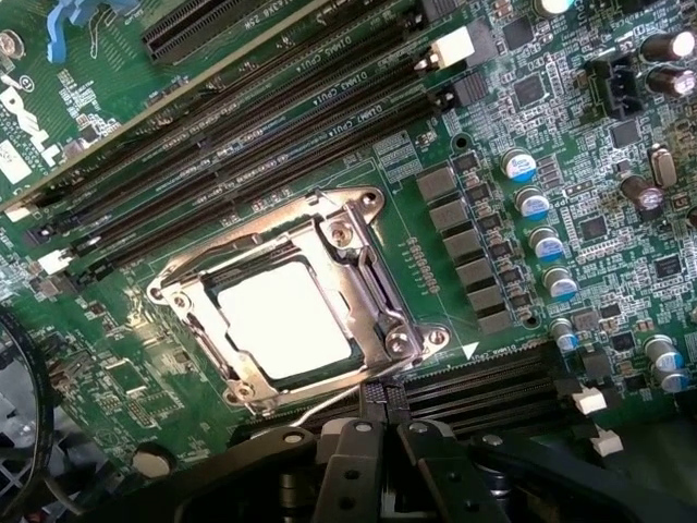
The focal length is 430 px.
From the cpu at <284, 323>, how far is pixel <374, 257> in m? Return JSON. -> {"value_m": 0.041}
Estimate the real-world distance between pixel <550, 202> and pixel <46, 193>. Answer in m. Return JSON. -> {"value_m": 0.157}
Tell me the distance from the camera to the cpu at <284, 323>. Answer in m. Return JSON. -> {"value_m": 0.155}
